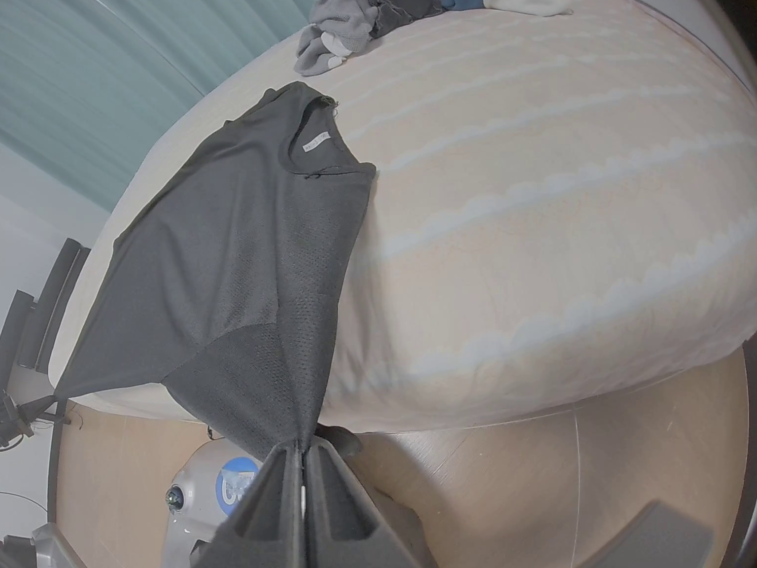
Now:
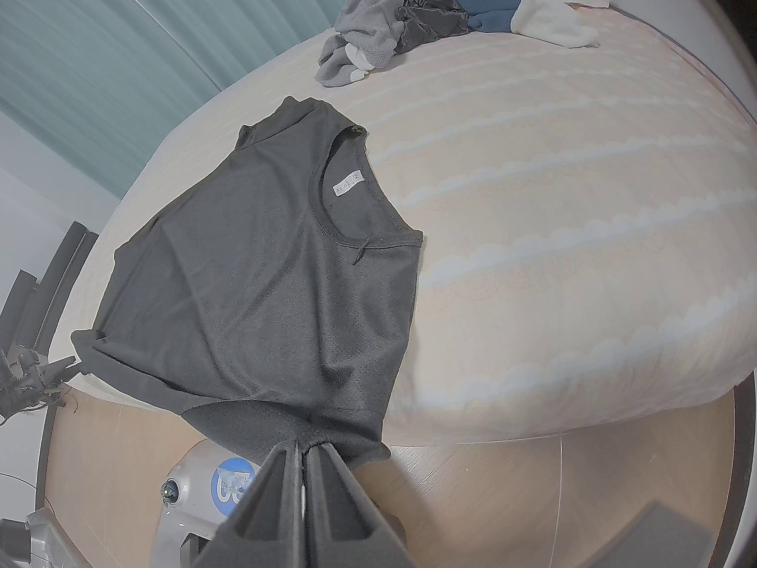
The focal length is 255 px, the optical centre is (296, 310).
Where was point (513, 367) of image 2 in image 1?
[524, 318]
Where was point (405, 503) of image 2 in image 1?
[420, 494]
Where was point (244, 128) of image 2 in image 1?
[227, 123]
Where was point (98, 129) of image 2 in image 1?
[85, 144]
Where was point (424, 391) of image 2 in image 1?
[428, 356]
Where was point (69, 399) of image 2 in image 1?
[74, 416]
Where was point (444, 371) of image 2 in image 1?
[449, 330]
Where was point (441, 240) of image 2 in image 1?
[431, 196]
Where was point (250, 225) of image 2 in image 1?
[235, 209]
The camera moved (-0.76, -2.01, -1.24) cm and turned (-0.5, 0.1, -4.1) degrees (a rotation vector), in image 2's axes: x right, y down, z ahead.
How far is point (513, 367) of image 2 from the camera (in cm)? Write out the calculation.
Same point in image 1: (524, 318)
Lens distortion: too large to triangulate
Estimated depth ≈ 11.3 cm
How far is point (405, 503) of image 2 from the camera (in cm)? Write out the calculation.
Same point in image 1: (420, 494)
Lens distortion: too large to triangulate
Estimated depth ≈ 41.0 cm
